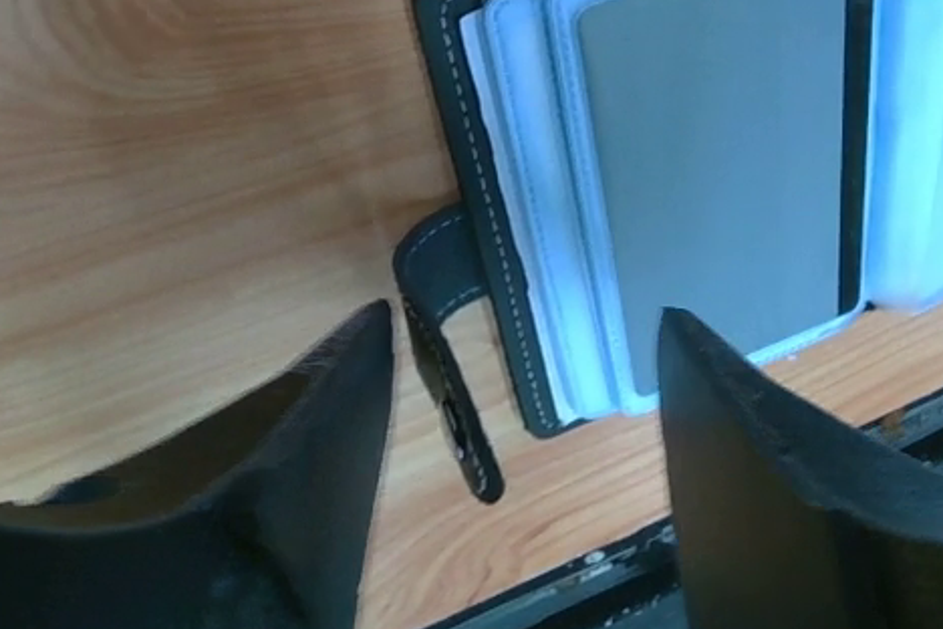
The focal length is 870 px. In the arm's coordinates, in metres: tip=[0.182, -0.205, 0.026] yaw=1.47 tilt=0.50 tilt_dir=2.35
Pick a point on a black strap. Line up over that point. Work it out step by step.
Black strap: at (438, 267)
Spot straight below the gripper: (501, 284)
Offset right in the picture ≈ -0.010 m
Offset up in the picture ≈ 0.004 m
Picture right, in the arm's axes = (cos(yaw), sin(yaw)) = (cos(1.47), sin(1.47)) = (0.101, 0.995)
Picture up, in the arm's axes = (-sin(yaw), cos(yaw)) = (-0.995, 0.101)
Move = offset right × picture right + offset up × picture up = -0.010 × (0.101, 0.995) + 0.004 × (-0.995, 0.101) = (-0.005, -0.010) m
Goal = tip + move = (0.182, -0.205) + (-0.005, -0.010) = (0.177, -0.215) m
Distance to move = √((-0.005)² + (-0.010)²) = 0.011 m
Lined up already (within 0.02 m)? 0.011 < 0.02, so yes
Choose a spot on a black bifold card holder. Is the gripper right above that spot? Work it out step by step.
Black bifold card holder: at (792, 83)
Spot straight below the gripper: (501, 284)
Offset right in the picture ≈ 0.052 m
Offset up in the picture ≈ 0.035 m
Picture right, in the arm's axes = (cos(yaw), sin(yaw)) = (cos(1.47), sin(1.47)) = (0.101, 0.995)
Picture up, in the arm's axes = (-sin(yaw), cos(yaw)) = (-0.995, 0.101)
Move = offset right × picture right + offset up × picture up = 0.052 × (0.101, 0.995) + 0.035 × (-0.995, 0.101) = (-0.030, 0.055) m
Goal = tip + move = (0.182, -0.205) + (-0.030, 0.055) = (0.152, -0.150) m
Distance to move = √((-0.030)² + 0.055²) = 0.063 m
Lined up (within 0.02 m)? 0.063 ≥ 0.02, so no
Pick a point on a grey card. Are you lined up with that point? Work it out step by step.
Grey card: at (716, 45)
Spot straight below the gripper: (501, 284)
Offset right in the picture ≈ 0.035 m
Offset up in the picture ≈ 0.045 m
Picture right, in the arm's axes = (cos(yaw), sin(yaw)) = (cos(1.47), sin(1.47)) = (0.101, 0.995)
Picture up, in the arm's axes = (-sin(yaw), cos(yaw)) = (-0.995, 0.101)
Move = offset right × picture right + offset up × picture up = 0.035 × (0.101, 0.995) + 0.045 × (-0.995, 0.101) = (-0.041, 0.039) m
Goal = tip + move = (0.182, -0.205) + (-0.041, 0.039) = (0.141, -0.166) m
Distance to move = √((-0.041)² + 0.039²) = 0.057 m
Lined up (within 0.02 m)? 0.057 ≥ 0.02, so no
